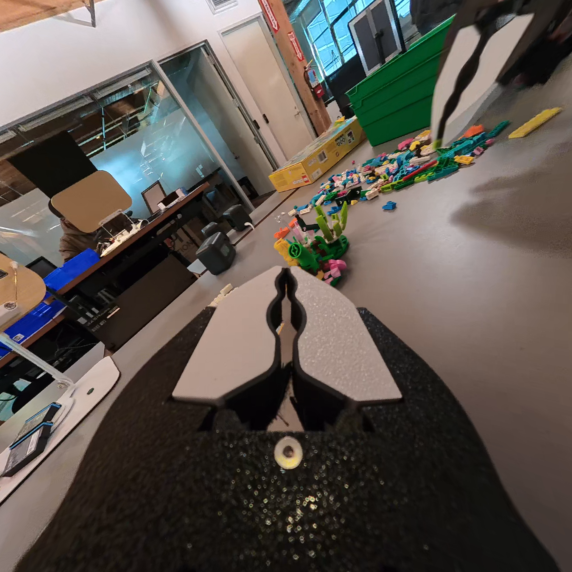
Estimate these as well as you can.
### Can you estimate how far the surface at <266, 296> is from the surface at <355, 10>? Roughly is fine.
Somewhere around 22 ft.

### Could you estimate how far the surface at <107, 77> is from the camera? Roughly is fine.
Estimated at 10 ft.

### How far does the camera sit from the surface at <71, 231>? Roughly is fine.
Looks like 6 ft.

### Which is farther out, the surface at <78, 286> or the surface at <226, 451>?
I'd go with the surface at <78, 286>.

